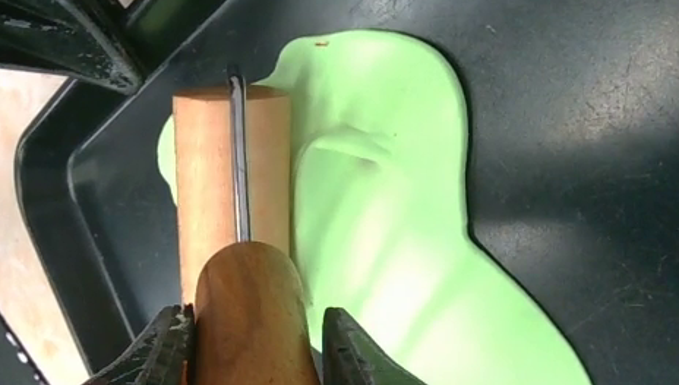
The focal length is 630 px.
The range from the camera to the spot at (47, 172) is 330 mm.
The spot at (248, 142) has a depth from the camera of 208 mm.
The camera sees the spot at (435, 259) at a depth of 209 mm.
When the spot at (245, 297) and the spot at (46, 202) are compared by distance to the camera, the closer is the spot at (245, 297).
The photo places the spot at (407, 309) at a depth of 219 mm.
